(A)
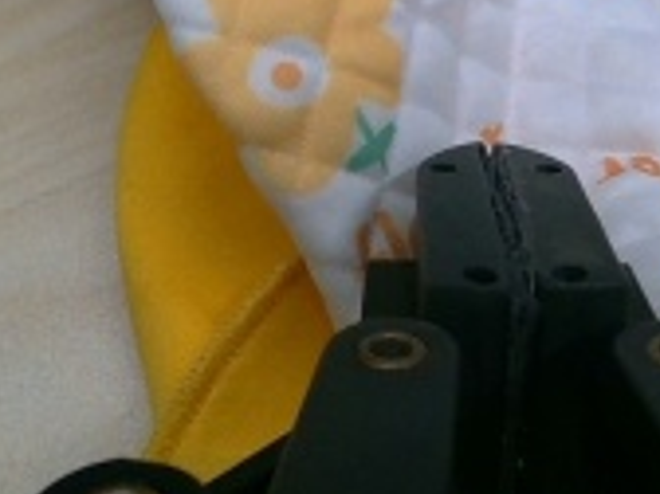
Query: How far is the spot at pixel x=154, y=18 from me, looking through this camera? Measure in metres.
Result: 0.141 m.
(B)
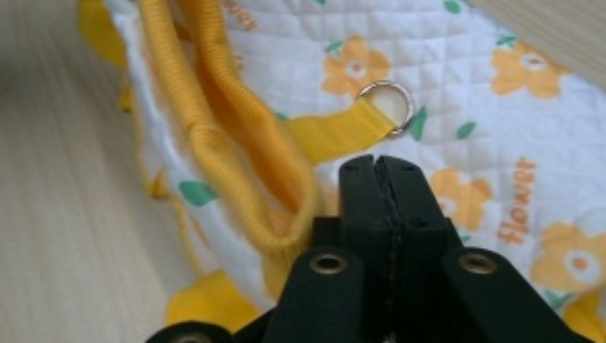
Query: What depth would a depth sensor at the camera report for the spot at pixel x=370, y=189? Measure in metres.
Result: 0.083 m.
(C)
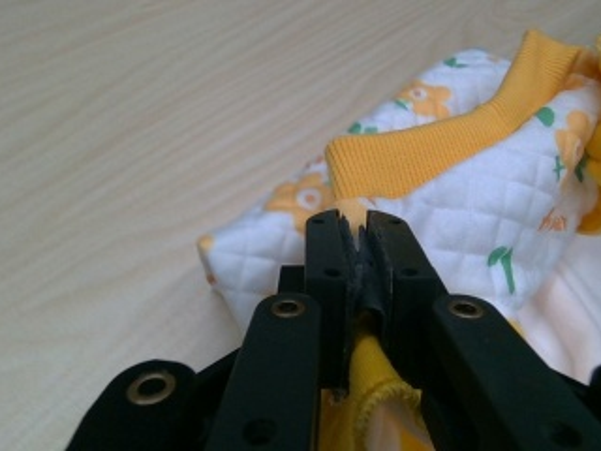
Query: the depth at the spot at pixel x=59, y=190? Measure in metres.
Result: 0.197 m.
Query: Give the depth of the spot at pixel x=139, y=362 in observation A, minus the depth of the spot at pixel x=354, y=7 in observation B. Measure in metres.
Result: -0.070 m.
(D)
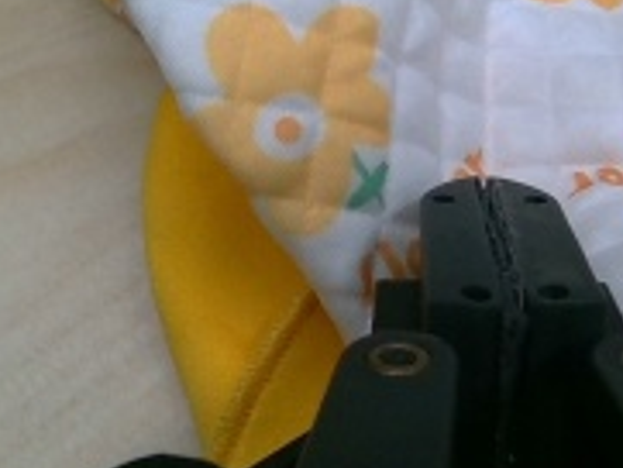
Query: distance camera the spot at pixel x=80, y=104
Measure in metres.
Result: 0.138 m.
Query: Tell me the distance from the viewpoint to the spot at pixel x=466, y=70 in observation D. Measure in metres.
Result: 0.106 m.
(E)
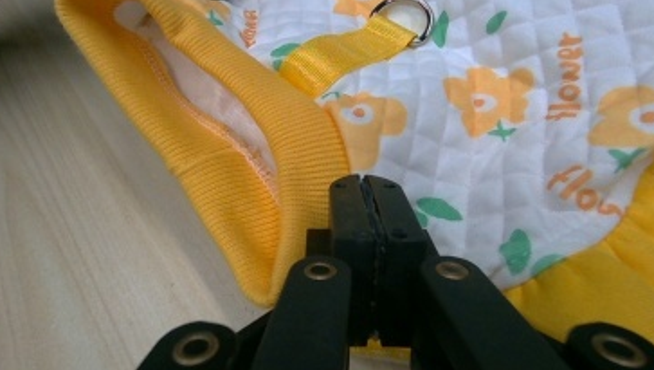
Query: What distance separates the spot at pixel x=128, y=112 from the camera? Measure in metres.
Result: 0.105 m.
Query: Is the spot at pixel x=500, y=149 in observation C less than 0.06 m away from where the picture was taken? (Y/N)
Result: N.
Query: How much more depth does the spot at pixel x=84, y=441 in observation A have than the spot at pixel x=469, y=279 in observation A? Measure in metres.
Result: 0.035 m.
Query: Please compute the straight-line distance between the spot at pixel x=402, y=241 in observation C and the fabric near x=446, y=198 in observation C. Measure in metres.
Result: 0.023 m.
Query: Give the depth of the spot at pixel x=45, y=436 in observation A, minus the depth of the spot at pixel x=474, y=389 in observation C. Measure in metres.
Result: 0.060 m.
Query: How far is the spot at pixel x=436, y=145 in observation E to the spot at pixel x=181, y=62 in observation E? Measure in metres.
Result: 0.076 m.
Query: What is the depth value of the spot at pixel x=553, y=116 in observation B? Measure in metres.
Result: 0.144 m.
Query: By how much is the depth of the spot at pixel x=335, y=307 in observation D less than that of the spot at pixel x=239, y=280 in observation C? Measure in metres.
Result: 0.020 m.
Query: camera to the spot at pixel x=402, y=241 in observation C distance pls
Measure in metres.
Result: 0.086 m.
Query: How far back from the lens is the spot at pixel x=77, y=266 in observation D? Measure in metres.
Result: 0.125 m.
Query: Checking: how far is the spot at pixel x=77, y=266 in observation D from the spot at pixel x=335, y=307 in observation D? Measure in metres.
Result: 0.050 m.
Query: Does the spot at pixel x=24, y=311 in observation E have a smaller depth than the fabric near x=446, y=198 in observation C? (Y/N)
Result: N.
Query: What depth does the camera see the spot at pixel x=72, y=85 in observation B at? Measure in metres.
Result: 0.232 m.
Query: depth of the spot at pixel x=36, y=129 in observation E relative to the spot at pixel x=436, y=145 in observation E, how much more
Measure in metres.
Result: 0.072 m.
